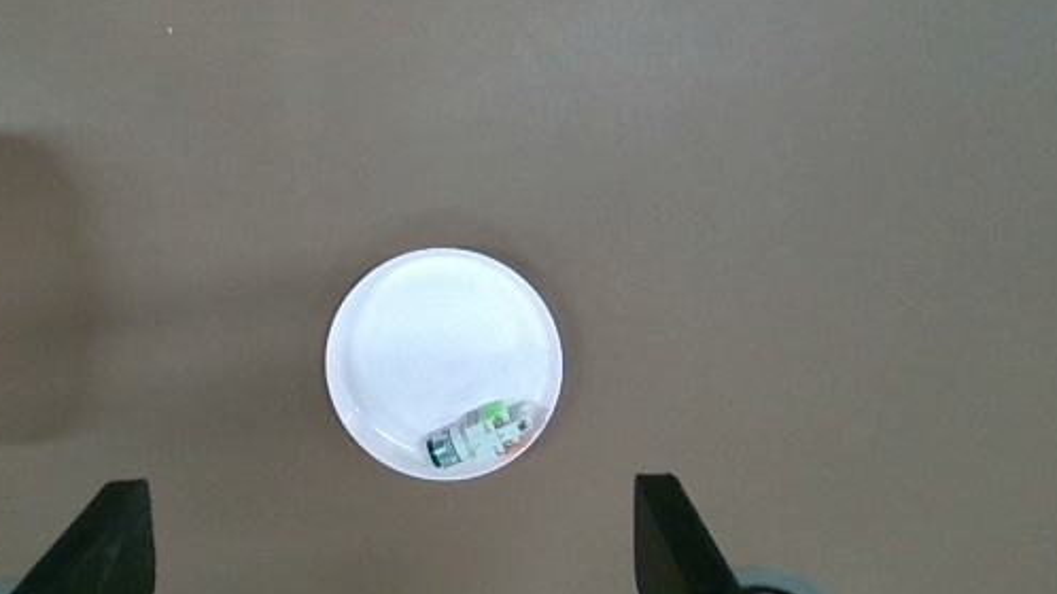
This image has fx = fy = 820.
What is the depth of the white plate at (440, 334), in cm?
64.1
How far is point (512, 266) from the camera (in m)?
0.648
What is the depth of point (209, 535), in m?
0.673
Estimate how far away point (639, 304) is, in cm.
64.5
